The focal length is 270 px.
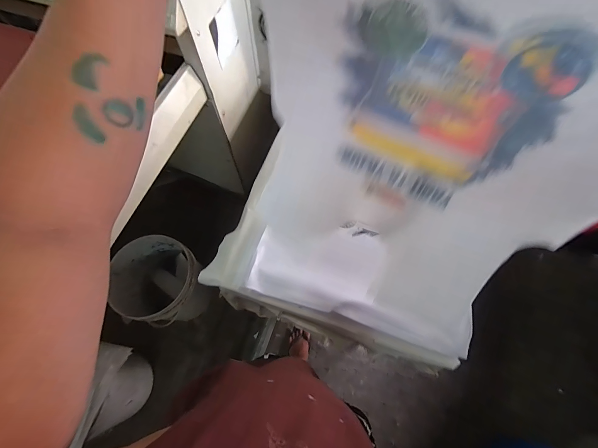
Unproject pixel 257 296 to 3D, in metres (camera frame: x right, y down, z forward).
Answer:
(-0.104, 0.181, 0.672)

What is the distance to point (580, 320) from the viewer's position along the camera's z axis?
64.27 inches

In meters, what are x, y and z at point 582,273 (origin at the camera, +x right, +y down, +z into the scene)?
(1.819, 0.316, 1.731)

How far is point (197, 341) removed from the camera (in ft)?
4.02

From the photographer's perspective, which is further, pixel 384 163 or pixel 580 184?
pixel 384 163

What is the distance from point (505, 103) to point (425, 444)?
143.9 cm

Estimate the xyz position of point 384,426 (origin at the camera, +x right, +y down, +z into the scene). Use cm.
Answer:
(39.7, 93.4, 124.6)

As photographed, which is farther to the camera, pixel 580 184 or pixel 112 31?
pixel 580 184

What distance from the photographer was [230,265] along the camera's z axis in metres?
0.70

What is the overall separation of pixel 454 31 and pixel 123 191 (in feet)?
1.25

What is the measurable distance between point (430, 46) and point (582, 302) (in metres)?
2.22

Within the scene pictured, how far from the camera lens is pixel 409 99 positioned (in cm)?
39.7

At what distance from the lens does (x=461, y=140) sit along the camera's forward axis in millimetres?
406

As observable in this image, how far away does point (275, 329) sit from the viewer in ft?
4.28

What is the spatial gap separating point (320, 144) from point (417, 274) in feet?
1.10

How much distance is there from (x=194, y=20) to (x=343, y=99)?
464 millimetres

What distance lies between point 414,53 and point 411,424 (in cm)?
149.7

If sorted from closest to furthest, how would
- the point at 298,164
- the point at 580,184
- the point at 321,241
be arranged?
the point at 580,184 < the point at 298,164 < the point at 321,241

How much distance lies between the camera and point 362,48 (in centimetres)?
36.3

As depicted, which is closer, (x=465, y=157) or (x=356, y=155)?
(x=465, y=157)

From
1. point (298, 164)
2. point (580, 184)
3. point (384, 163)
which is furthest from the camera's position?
point (298, 164)

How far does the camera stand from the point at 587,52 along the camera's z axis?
0.845 ft

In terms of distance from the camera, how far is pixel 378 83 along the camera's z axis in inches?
15.77
